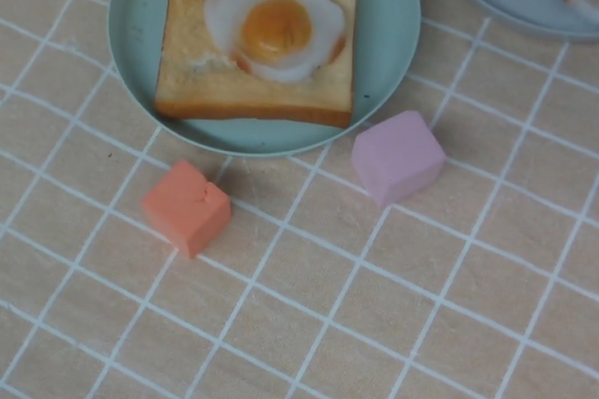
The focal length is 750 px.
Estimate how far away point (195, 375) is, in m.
0.417
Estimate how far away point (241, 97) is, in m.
0.438
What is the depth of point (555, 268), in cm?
41.7
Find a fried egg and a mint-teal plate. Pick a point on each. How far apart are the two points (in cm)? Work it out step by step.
Fried egg: pixel (274, 18), depth ≈ 44.6 cm
Mint-teal plate: pixel (248, 138), depth ≈ 44.9 cm
Difference in the image plane ≈ 7.2 cm
Depth difference = 44.9 - 44.6 = 0.3 cm
Total distance = sqrt(difference in the image plane^2 + depth difference^2) = sqrt(7.2^2 + 0.3^2) = 7.2 cm
